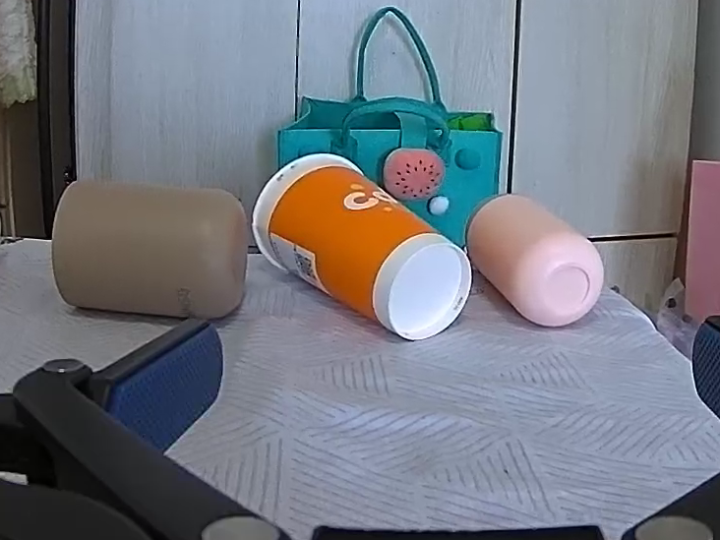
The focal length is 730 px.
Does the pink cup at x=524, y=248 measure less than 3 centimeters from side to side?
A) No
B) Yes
A
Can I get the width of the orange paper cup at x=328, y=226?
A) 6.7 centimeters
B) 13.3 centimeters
A
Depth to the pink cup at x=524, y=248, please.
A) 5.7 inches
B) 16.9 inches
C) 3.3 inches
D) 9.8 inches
B
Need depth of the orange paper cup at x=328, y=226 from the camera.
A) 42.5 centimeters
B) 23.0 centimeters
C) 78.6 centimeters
A
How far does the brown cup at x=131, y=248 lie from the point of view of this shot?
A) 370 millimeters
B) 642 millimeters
A
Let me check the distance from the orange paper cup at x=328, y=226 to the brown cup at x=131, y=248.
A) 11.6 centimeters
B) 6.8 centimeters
A
